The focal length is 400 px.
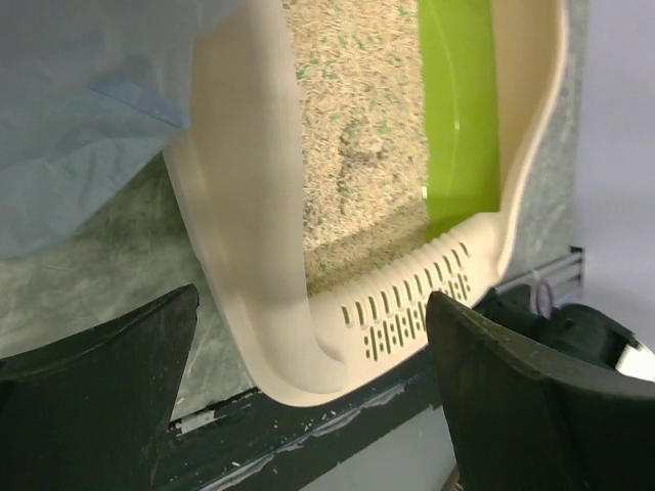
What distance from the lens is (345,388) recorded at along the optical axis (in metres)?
0.268

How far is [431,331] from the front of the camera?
0.454 feet

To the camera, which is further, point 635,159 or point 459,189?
point 635,159

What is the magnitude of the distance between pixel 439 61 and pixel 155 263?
30.1 cm

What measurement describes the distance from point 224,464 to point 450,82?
1.268 ft

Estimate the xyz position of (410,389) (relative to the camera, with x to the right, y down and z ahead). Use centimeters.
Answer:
(9.6, 15.9, 45.1)

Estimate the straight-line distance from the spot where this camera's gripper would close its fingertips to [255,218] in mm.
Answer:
53

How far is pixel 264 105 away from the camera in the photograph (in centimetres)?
15.2

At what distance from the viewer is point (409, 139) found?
0.384 m

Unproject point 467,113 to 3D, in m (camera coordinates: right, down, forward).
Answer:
(0.129, -0.123, 0.363)

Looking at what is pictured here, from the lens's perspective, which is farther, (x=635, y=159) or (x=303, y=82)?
(x=635, y=159)

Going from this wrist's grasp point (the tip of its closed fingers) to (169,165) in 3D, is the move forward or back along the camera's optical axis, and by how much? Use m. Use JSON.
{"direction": "forward", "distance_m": 0.045}

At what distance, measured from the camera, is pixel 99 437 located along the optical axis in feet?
0.283

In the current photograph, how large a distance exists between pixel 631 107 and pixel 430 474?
607 millimetres

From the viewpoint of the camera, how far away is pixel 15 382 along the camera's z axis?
63 millimetres

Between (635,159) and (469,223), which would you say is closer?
(469,223)

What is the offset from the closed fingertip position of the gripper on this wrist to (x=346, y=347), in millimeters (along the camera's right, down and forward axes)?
(19, 47, 113)

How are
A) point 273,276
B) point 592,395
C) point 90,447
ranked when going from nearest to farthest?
point 592,395, point 90,447, point 273,276

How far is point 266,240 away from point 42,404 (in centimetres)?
12.3

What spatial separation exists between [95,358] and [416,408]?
0.442 meters

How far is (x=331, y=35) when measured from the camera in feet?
1.014

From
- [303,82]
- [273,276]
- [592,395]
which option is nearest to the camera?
[592,395]

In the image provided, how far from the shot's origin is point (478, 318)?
0.366 feet

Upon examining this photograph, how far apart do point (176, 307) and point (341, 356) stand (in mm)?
149

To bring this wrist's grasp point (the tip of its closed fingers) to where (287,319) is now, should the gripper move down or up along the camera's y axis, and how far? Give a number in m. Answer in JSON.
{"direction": "down", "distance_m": 0.021}

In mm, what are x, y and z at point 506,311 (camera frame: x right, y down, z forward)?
(228, 80, 506)

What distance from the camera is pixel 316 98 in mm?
306
